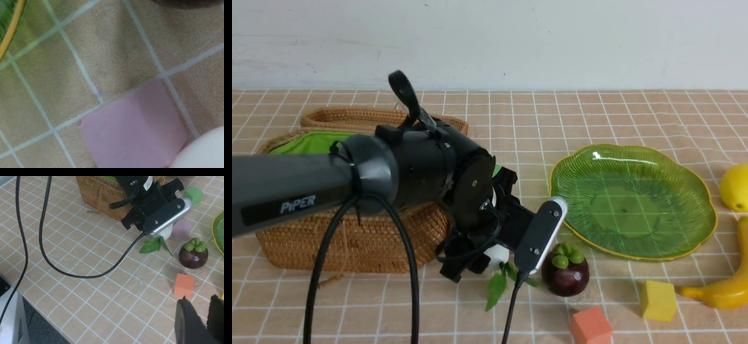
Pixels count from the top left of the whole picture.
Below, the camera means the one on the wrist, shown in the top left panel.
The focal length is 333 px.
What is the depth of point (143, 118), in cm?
14.2
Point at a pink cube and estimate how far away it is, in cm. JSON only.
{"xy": [133, 132], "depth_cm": 14.4}
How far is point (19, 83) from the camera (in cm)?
20.9
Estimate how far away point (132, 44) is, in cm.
16.8
